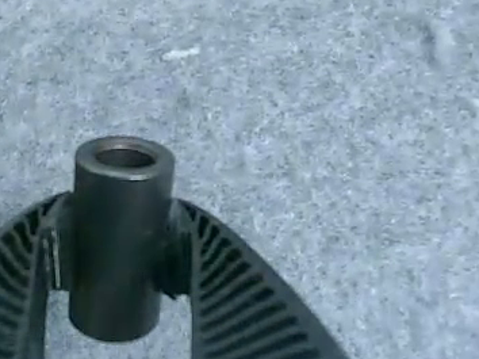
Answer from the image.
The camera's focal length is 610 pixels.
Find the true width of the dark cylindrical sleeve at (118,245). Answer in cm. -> 1.7 centimetres.
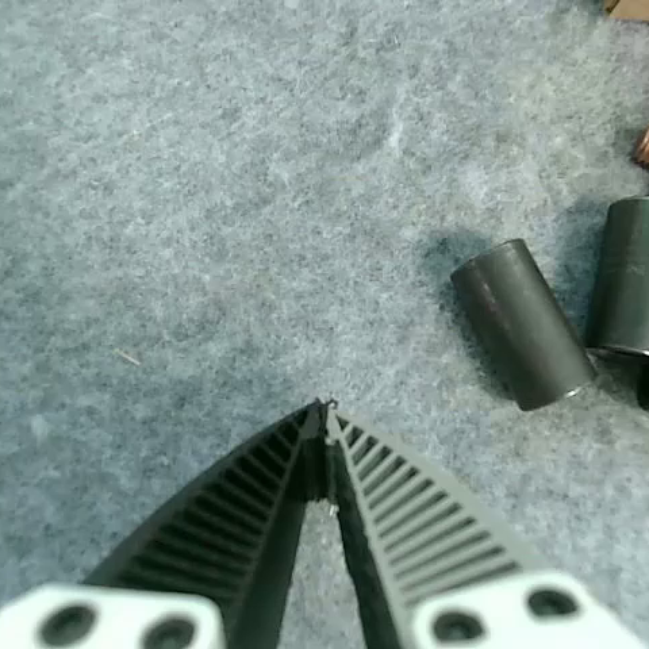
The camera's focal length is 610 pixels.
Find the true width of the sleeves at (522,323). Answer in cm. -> 1.8 centimetres.
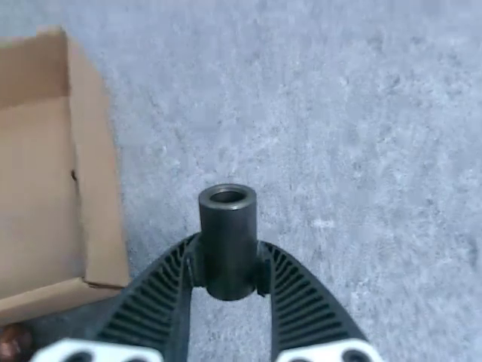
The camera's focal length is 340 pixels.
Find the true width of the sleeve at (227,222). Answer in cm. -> 1.9 centimetres.
